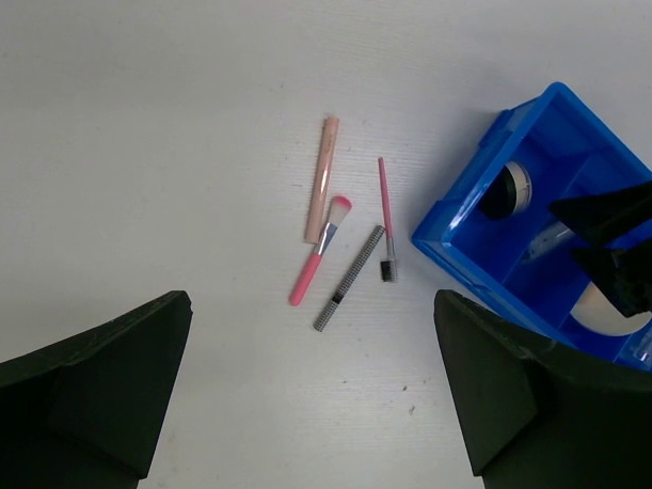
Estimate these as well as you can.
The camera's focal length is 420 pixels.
farther object (the surface at (290, 308) | the surface at (118, 398))	surface at (290, 308)
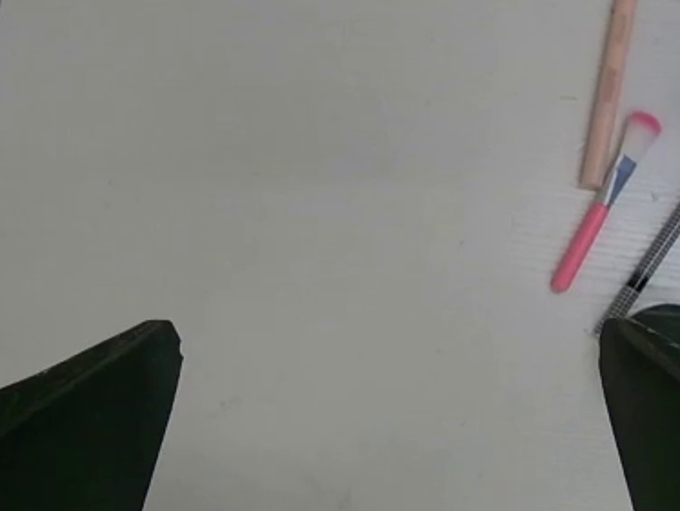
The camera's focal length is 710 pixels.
farther object (the surface at (57, 19) | the surface at (668, 80))	surface at (57, 19)
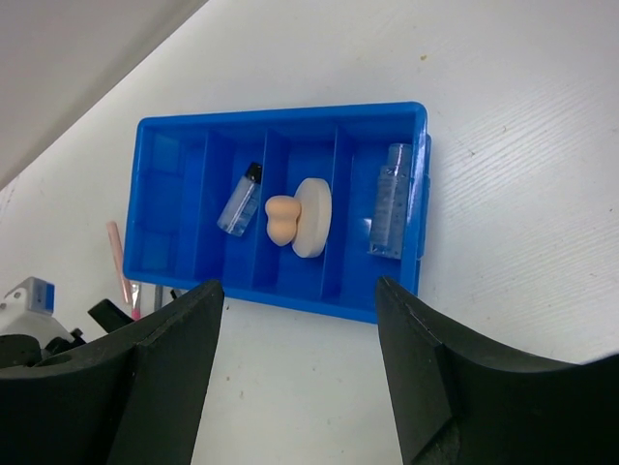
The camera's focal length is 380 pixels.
farther object (the surface at (211, 261) | the surface at (593, 304))	surface at (211, 261)
